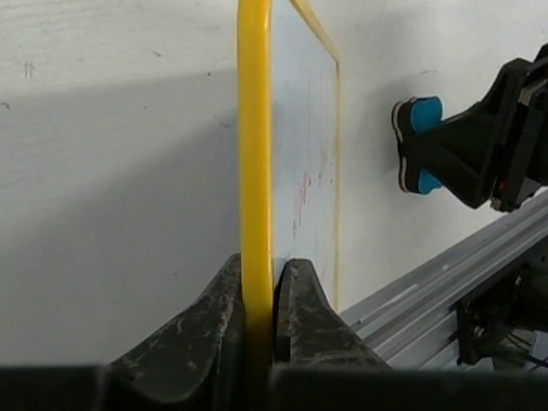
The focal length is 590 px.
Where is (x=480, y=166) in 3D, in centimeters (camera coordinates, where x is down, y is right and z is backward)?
(-2.6, 13.6, -38.1)

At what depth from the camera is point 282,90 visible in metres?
0.125

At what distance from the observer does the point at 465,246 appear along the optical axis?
53.1 centimetres

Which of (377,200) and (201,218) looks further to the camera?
(377,200)

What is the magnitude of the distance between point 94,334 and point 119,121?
110mm

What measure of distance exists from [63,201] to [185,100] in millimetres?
85

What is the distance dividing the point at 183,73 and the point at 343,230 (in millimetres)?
165

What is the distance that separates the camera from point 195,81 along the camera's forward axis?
32.3 centimetres

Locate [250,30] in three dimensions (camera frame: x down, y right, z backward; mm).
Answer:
(-31, -4, -103)

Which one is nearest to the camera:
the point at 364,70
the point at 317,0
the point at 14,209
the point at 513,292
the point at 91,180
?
the point at 14,209

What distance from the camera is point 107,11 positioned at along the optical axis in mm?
286

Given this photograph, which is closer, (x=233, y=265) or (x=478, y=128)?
(x=233, y=265)

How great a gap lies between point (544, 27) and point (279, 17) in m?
0.539

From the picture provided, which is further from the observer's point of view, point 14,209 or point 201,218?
point 201,218

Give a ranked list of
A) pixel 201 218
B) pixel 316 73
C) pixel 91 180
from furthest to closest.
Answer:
pixel 201 218, pixel 91 180, pixel 316 73

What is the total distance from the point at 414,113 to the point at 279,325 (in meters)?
0.351

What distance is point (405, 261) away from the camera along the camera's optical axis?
1.548 ft

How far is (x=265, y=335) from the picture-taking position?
11.1 cm

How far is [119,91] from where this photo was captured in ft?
0.970

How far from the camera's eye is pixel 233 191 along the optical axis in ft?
1.148

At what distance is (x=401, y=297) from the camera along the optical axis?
477 mm

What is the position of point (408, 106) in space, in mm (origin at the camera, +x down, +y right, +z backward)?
(-73, 99, -427)

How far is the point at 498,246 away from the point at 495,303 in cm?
5.5
